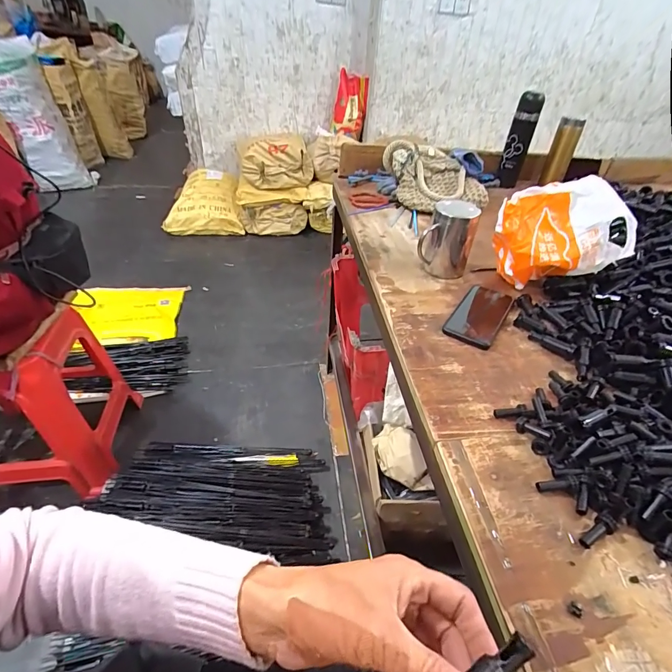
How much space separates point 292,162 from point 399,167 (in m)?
1.326

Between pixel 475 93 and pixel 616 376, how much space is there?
7.405ft

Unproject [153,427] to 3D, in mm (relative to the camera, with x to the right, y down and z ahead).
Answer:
(-582, 294, 1253)

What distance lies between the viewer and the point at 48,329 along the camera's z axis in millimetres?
947

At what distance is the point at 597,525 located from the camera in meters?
0.355

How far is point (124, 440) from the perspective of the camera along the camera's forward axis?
47.91 inches

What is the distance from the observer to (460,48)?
210.4 centimetres

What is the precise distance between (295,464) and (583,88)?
2.563 metres

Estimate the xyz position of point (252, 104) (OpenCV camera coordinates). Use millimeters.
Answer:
(-480, -1342, 2298)

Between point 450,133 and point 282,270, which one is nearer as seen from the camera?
point 282,270

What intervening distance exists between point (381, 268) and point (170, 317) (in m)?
1.256

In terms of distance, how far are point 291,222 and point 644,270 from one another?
1902 mm

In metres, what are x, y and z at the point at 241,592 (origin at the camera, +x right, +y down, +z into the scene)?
(-0.056, 0.153, 0.230)

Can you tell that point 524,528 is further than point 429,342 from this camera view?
No

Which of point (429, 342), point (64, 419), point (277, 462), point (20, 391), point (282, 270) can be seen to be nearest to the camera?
point (429, 342)

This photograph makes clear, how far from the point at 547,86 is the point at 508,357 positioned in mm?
2427

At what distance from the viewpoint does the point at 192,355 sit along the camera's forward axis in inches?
60.56

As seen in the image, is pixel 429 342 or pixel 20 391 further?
pixel 20 391

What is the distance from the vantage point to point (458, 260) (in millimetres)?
702

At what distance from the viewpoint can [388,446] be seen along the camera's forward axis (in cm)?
97.1

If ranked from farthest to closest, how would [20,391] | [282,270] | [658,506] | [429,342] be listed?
1. [282,270]
2. [20,391]
3. [429,342]
4. [658,506]

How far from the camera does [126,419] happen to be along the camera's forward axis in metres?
1.290

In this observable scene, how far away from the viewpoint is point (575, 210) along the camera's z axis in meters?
0.612
